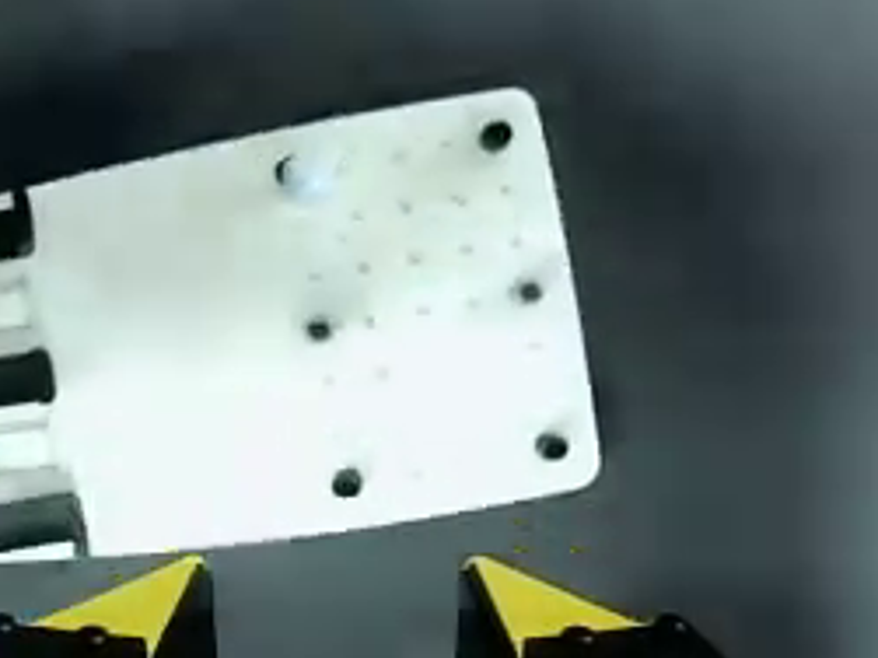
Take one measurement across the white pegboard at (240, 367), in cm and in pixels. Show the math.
Actual span ≈ 15.9 cm
Edges: (201, 147), (270, 536)
Apparent span = √((270 - 201)² + (536 - 147)²) = 395 px
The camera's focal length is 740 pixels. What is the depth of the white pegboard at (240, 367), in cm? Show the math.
Depth = focal length × actual span / apparent span = 740 × 15.9 / 395 = 29.8 cm
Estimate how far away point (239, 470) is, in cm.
28.6
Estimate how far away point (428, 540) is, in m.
0.29
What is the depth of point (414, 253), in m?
0.29
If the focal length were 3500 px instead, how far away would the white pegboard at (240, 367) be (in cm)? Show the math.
Depth = focal length × actual span / apparent span = 3500 × 15.9 / 395 = 140.9 cm
